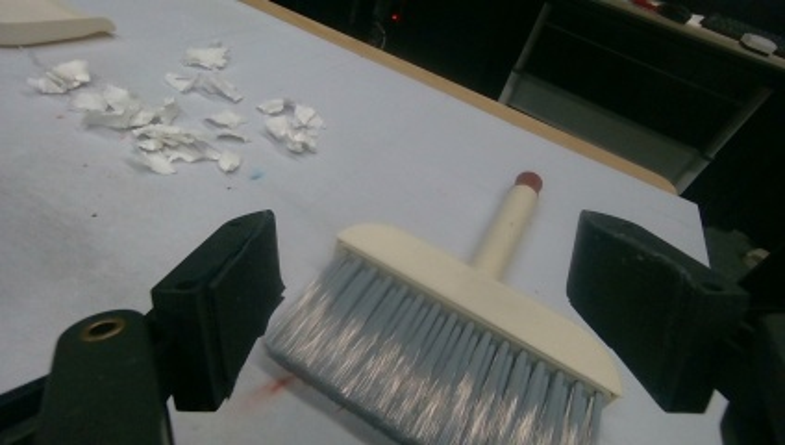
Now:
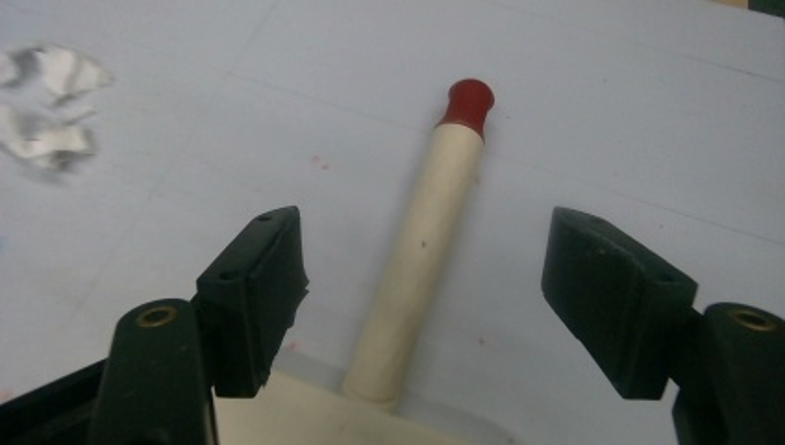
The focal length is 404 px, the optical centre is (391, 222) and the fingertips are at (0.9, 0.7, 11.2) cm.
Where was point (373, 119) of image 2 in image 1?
[471, 181]
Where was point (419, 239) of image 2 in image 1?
[509, 221]
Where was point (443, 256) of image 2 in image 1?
[517, 241]
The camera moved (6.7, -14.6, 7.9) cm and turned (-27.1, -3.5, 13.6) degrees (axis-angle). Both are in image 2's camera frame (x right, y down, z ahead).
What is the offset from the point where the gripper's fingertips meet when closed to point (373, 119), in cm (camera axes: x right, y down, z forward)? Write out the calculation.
Same point in image 1: (471, 181)
Lens distortion: small
Without the rotation = (471, 181) rotated by (27.1, 3.5, -13.6) degrees = (475, -67)
Parallax in y = -67 - 119 = -186 px
Pixels from centre = -67 - 222 = -289 px
Depth = (focal length * move down - pixels from centre * move ahead) / parallax = (404 * (-14.6) - (-289) * 7.9) / (-186) = (-5898.4 - (-2283.1)) / (-186) = -3615.3 / (-186) = 19.4 cm
Right of the camera = (x - centre x) * depth / focal length = (373 - 391) * 19.4 / 404 = -0.9 cm
Down from the camera = (y - centre y) * depth / focal length = (119 - 222) * 19.4 / 404 = -4.9 cm
From the fingertips = (right, down, depth) - fingertips = (-0.9, -4.9, 19.4) - (0.9, 0.7, 11.2) = (-1.8, -5.6, 8.2) cm
Is that point where the fingertips would close? no
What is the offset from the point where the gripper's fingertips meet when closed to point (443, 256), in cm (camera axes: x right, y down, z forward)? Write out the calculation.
Same point in image 1: (517, 241)
Lens distortion: small
Without the rotation = (517, 241) rotated by (27.1, 3.5, -13.6) degrees = (538, -1)
Parallax in y = -1 - 256 = -257 px
Pixels from centre = -1 - 222 = -223 px
Depth = (focal length * move down - pixels from centre * move ahead) / parallax = (404 * (-14.6) - (-223) * 7.9) / (-257) = (-5898.4 - (-1761.7)) / (-257) = -4136.7 / (-257) = 16.1 cm
Right of the camera = (x - centre x) * depth / focal length = (443 - 391) * 16.1 / 404 = 2.1 cm
Down from the camera = (y - centre y) * depth / focal length = (256 - 222) * 16.1 / 404 = 1.4 cm
From the fingertips = (right, down, depth) - fingertips = (2.1, 1.4, 16.1) - (0.9, 0.7, 11.2) = (1.2, 0.7, 4.9) cm
Is that point where the fingertips would close? no
